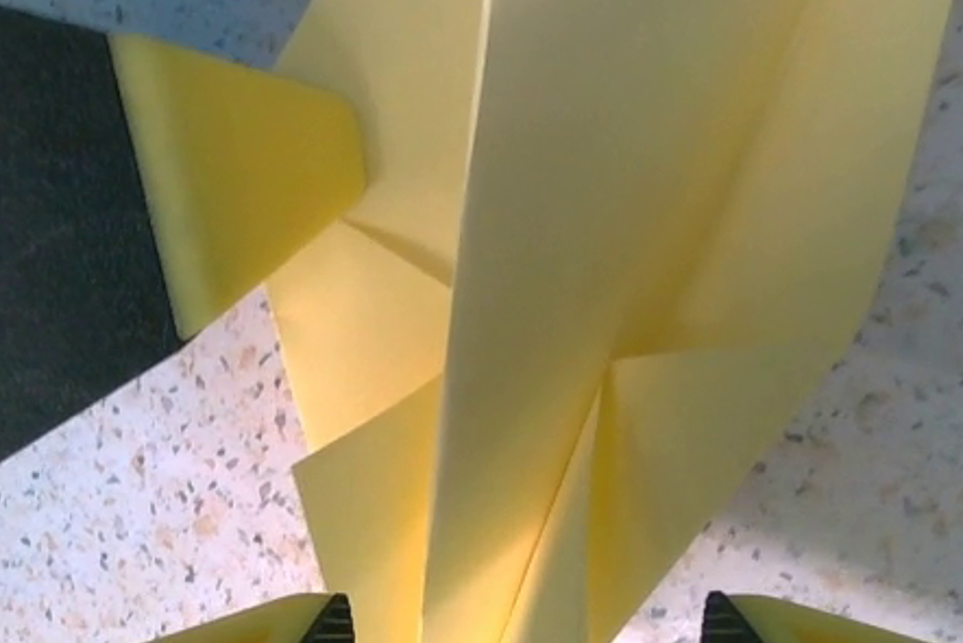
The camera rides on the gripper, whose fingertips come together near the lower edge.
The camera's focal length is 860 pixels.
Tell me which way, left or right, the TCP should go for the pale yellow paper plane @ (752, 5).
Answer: Right.
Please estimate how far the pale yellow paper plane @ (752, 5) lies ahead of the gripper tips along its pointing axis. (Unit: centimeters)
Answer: 3.8 centimeters.
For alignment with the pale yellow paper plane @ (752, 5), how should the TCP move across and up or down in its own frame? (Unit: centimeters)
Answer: Right by 2.6 centimeters, up by 6.1 centimeters.
